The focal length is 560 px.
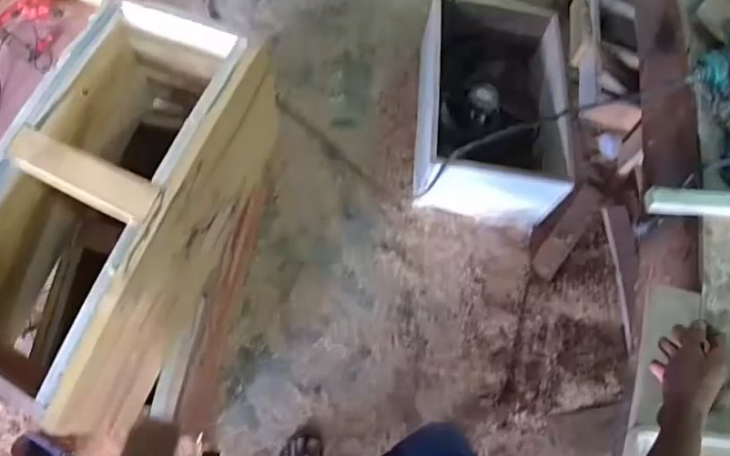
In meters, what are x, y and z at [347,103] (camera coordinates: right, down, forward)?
(-0.050, -0.372, 1.650)

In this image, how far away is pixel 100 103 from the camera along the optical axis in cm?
99.5

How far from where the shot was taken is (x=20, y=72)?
1466 mm

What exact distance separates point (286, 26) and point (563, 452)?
1.55 meters

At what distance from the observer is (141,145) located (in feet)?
4.50

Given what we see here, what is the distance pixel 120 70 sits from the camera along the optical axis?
3.363ft

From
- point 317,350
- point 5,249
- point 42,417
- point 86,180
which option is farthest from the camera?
point 317,350

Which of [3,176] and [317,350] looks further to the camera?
[317,350]

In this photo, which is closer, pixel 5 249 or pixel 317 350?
pixel 5 249

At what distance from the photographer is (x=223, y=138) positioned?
0.88m

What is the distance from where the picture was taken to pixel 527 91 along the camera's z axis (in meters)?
1.84

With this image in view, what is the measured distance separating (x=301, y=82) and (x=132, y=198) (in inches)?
38.22

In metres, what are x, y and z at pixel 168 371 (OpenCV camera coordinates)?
(-0.381, 0.290, 1.028)

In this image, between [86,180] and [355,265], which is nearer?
[86,180]

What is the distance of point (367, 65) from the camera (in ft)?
5.62

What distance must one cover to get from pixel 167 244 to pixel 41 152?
0.26m

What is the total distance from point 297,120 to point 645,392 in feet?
4.07

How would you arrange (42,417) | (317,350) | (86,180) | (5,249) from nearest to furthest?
(42,417) → (86,180) → (5,249) → (317,350)

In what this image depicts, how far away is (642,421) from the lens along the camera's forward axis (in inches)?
25.08

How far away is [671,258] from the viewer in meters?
0.85

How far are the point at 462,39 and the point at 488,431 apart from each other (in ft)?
3.58

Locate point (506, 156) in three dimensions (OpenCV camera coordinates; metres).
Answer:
(0.472, -0.233, 1.800)

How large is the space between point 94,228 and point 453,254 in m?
0.92
